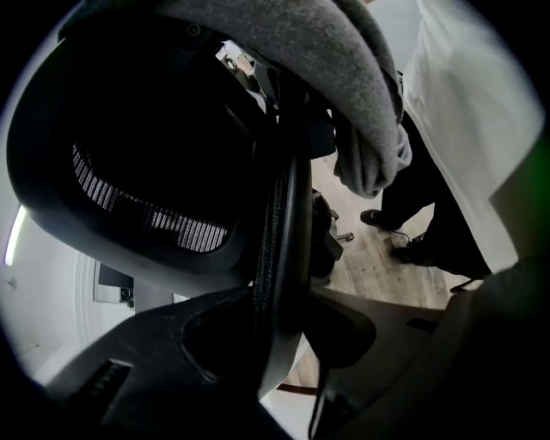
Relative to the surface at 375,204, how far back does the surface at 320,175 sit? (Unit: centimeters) 34.0
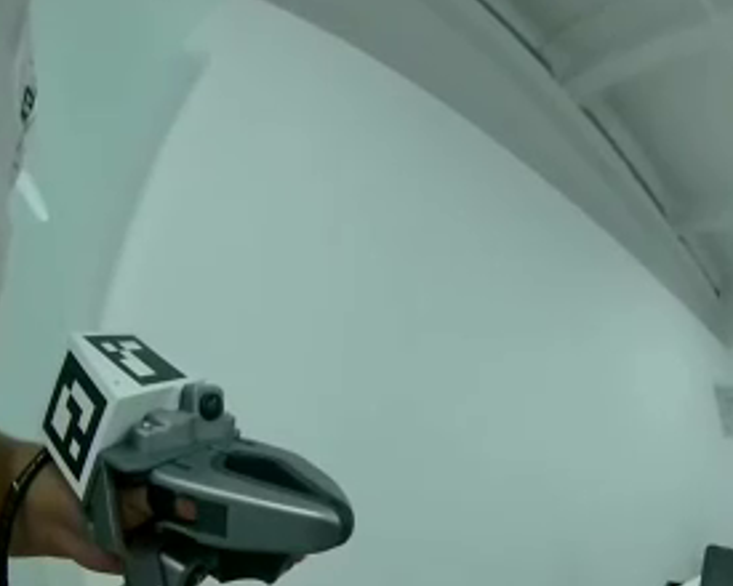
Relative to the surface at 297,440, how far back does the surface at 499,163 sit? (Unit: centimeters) 63.9
